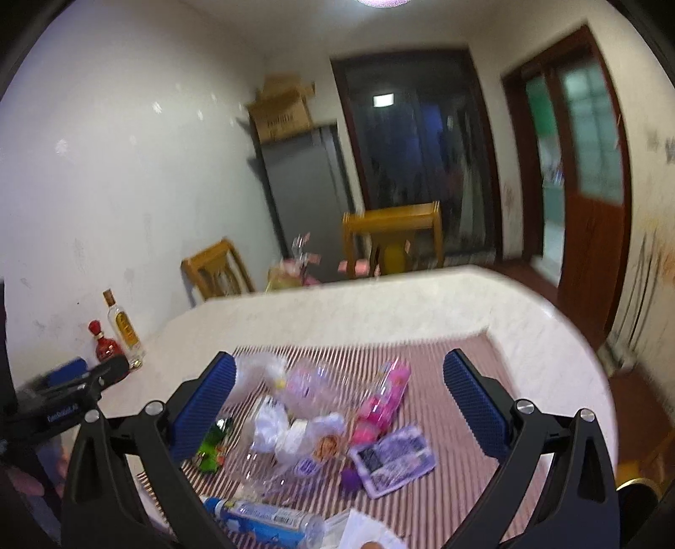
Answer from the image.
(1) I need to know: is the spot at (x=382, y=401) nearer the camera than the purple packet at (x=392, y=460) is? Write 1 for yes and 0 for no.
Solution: 0
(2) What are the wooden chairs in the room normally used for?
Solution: Sitting on
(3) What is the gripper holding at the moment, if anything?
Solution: The gripper isn't holding anything; its jaws are open.
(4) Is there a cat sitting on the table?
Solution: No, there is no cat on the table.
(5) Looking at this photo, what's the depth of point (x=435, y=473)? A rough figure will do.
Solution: Approximately 10 inches.
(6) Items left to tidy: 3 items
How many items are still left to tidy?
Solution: There are 3 items left to tidy.
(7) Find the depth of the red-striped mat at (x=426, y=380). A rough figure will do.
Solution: Roughly 16 inches.
